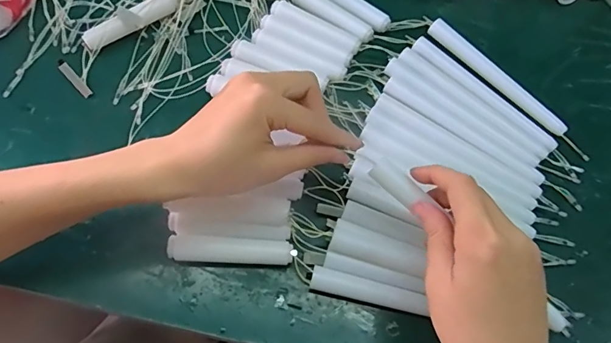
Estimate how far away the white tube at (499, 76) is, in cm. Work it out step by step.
Opposite edges: (431, 24), (563, 133)
Actual span ≈ 15.4 cm
Span in the image = sqrt((563 - 431)^2 + (133 - 24)^2) = 171 px
Focal length ≈ 450 px
Distance = focal length * actual span / span in the image = 450 * 15.4 / 171 = 40.5 cm
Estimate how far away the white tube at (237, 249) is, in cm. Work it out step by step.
Opposite edges: (167, 247), (290, 252)
Actual span ≈ 9.1 cm
Span in the image = sqrt((290 - 167)^2 + (252 - 247)^2) = 123 px
Distance = focal length * actual span / span in the image = 450 * 9.1 / 123 = 33.3 cm
